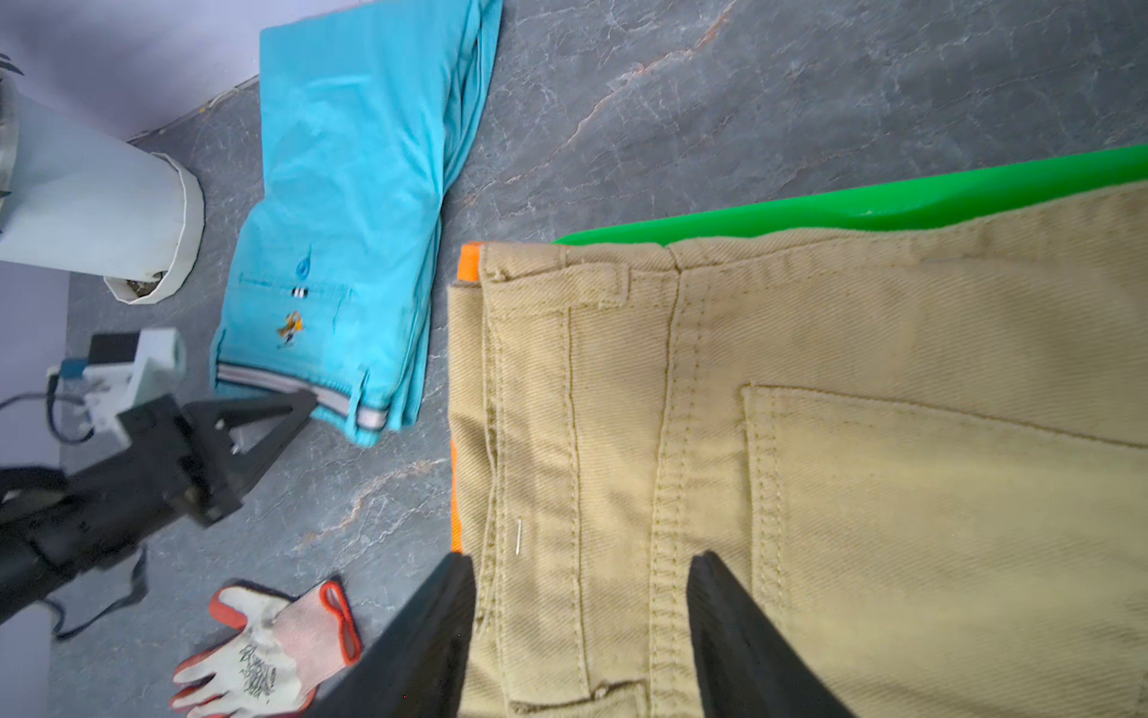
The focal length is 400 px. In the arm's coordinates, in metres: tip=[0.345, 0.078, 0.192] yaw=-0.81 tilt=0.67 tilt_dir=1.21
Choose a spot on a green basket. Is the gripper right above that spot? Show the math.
Green basket: at (870, 209)
Where the gripper would land: (631, 513)
Error right in the picture ~ 0.093 m
Error up in the picture ~ 0.111 m
Picture right, in the arm's axes = (cos(yaw), sin(yaw)) = (cos(-0.81), sin(-0.81)) = (0.689, -0.724)
Picture up, in the arm's axes = (-sin(yaw), cos(yaw)) = (0.724, 0.689)
Move = error right * picture right + error up * picture up = 0.093 * (0.689, -0.724) + 0.111 * (0.724, 0.689) = (0.144, 0.009) m
Goal = tip + move = (0.345, 0.078) + (0.144, 0.009) = (0.489, 0.087) m
Length of the move = sqrt(0.144**2 + 0.009**2) = 0.144 m
Lined up (within 0.02 m)? 0.144 >= 0.02, so no
